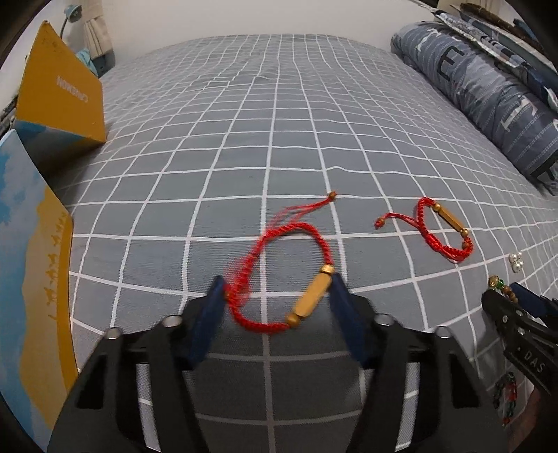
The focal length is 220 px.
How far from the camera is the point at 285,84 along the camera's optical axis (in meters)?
0.356

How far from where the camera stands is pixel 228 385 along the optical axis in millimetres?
85

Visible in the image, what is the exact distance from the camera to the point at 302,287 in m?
0.117

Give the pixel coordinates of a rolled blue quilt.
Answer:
[488,94]

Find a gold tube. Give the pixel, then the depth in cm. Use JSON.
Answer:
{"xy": [313, 294], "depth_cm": 11.1}

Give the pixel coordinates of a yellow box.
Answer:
(63, 94)

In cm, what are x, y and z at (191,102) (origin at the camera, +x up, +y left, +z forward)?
(21.7, 14.7, 30.0)

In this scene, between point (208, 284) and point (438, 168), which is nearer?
point (208, 284)

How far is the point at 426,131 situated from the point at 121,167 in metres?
0.452

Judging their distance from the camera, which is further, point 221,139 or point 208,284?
point 221,139

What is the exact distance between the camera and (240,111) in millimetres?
264

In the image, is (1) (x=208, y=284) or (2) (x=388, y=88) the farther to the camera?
(2) (x=388, y=88)

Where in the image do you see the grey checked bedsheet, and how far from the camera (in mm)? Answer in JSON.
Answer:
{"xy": [279, 122], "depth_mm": 243}

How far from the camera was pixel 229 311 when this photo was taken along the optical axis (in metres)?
0.108

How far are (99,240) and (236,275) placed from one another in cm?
12.4

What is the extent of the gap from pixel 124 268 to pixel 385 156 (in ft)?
0.869

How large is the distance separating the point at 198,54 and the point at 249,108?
0.585 m

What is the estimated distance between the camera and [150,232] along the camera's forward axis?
137 mm

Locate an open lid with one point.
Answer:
[31, 261]

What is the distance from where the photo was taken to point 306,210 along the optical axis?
0.498 ft

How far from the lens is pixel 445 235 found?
141 mm

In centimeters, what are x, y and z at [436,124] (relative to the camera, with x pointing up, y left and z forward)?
(21.2, -32.3, 31.0)
